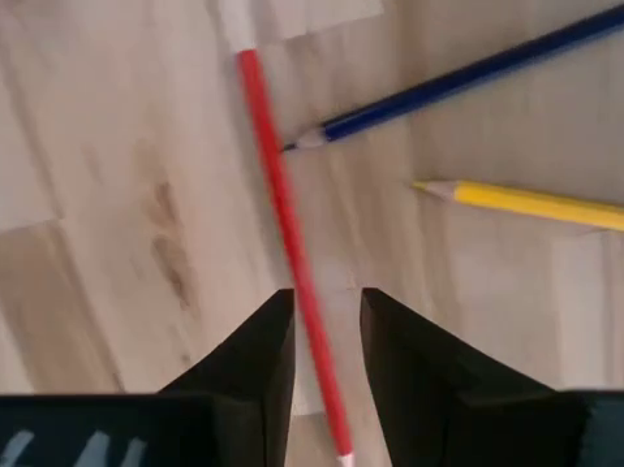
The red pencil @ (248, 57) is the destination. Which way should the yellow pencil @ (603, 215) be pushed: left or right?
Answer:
Left.
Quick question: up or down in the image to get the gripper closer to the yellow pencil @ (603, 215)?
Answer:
Up.
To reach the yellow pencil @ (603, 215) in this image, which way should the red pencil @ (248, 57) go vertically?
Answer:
Down.
